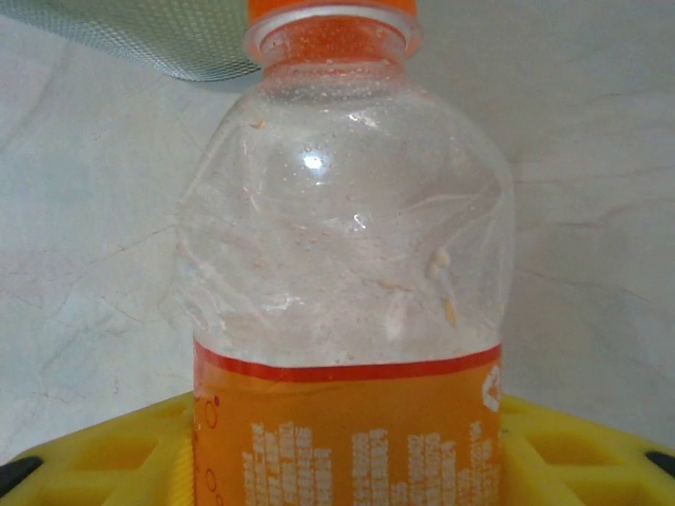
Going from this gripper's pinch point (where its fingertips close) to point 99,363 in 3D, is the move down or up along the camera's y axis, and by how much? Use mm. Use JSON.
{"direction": "down", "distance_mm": 39}

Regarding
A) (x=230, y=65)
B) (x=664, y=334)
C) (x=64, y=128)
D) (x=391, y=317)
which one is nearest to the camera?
(x=391, y=317)

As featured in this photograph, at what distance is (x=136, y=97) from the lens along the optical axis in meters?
0.258

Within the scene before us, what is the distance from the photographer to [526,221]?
0.149 metres

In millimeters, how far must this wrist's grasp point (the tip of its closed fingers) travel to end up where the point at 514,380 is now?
90

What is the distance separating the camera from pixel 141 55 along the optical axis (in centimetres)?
16.5

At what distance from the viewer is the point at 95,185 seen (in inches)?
11.02

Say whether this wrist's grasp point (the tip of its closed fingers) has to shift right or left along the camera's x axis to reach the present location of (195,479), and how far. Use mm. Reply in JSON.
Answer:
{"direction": "left", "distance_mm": 25}

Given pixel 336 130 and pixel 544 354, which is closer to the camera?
pixel 336 130

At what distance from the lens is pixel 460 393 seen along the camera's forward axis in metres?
0.061

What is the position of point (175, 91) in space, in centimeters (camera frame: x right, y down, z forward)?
(-9.1, -9.5, 24.0)

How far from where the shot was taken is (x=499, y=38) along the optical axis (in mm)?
154

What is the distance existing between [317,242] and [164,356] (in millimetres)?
212

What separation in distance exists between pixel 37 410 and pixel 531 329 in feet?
1.179

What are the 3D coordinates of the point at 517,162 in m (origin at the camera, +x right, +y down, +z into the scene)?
(0.068, -0.034, 0.151)

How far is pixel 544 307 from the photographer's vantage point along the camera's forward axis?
5.80 inches

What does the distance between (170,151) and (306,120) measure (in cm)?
18.9

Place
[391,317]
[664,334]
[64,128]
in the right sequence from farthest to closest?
[64,128], [664,334], [391,317]

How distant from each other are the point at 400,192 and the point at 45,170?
1.096ft

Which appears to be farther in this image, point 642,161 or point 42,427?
point 42,427

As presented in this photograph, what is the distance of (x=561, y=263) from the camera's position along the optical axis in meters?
0.145

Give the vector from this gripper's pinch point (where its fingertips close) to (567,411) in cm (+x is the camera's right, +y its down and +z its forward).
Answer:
(8.1, 2.0, 5.1)

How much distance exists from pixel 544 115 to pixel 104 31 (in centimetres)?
15.6

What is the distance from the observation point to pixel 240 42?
16.7cm

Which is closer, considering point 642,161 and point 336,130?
point 336,130

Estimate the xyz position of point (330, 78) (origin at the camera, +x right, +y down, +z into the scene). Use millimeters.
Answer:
(0, -35, 82)

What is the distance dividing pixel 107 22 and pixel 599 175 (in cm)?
17.4
